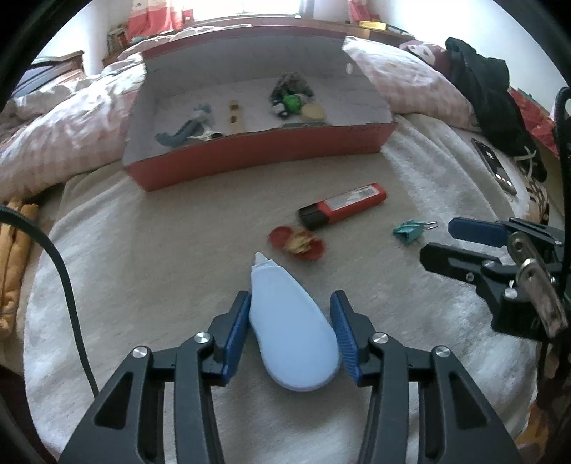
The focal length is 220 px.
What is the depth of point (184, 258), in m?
0.144
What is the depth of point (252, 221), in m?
0.165
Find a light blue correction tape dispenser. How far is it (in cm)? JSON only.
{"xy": [291, 328], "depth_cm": 10.1}
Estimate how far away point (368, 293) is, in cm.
13.2
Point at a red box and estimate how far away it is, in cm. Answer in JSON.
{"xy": [264, 161], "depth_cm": 20.1}
